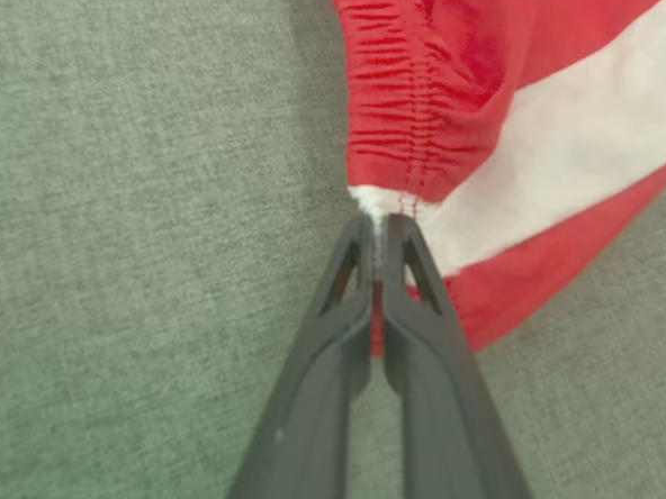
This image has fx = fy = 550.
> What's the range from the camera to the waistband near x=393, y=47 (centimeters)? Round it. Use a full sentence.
The z-distance from the camera to the waistband near x=393, y=47 is 12 cm.
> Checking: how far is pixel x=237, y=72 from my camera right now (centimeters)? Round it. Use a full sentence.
Measured from the camera, pixel x=237, y=72 is 13 cm away.
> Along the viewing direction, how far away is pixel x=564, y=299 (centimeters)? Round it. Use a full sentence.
Pixel x=564, y=299 lies at roughly 13 cm from the camera.
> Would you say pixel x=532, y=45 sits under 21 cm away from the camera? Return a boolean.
True
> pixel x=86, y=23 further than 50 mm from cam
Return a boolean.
True
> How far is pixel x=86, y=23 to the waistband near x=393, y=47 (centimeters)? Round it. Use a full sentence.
As the crow flies, pixel x=86, y=23 to the waistband near x=393, y=47 is 7 cm.
